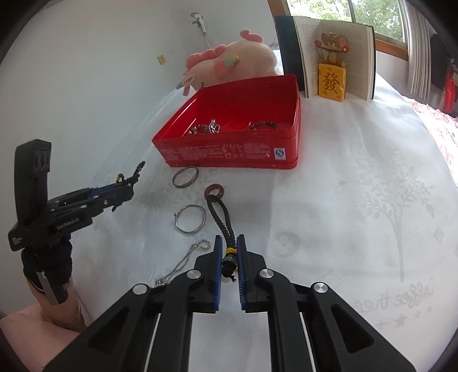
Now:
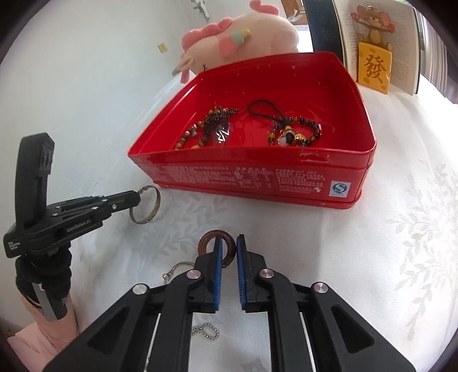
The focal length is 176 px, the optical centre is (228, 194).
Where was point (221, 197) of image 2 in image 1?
[214, 168]
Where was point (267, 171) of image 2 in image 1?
[239, 145]
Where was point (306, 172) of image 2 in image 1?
[259, 143]
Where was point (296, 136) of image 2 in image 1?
hidden
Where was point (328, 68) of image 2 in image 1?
[291, 86]
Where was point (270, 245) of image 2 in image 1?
[243, 189]
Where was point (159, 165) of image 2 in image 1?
[175, 147]
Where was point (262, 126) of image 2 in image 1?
[242, 127]
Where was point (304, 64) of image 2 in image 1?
[274, 83]
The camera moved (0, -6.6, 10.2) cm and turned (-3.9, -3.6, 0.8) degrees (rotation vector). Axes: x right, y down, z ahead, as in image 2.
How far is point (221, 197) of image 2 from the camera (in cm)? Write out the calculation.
In image 1: (214, 168)
Lens distortion: small
With the camera's turn undone = (214, 168) rotated by (3.9, 3.6, -0.8) degrees = (225, 156)
Disparity in y = 156 − 197 = -41 px
Pixels from centre = 156 − 194 = -38 px
Depth = (focal length × move down − pixels from centre × move ahead) / disparity = (176 × (-6.6) − (-38) × 10.2) / (-41) = (-1161.6 − (-387.6)) / (-41) = -774 / (-41) = 18.9 cm
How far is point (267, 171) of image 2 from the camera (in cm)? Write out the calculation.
In image 1: (239, 145)
Lens distortion: small
With the camera's turn undone = (239, 145) rotated by (3.9, 3.6, -0.8) degrees = (250, 131)
Disparity in y = 131 − 171 = -40 px
Pixels from centre = 131 − 194 = -63 px
Depth = (focal length × move down − pixels from centre × move ahead) / disparity = (176 × (-6.6) − (-63) × 10.2) / (-40) = (-1161.6 − (-642.6)) / (-40) = -519 / (-40) = 13.0 cm
